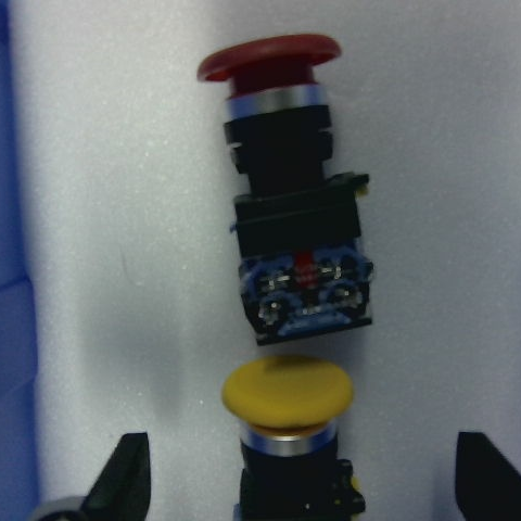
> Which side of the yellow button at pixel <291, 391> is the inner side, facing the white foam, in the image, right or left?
right
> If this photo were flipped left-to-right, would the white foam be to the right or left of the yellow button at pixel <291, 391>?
left
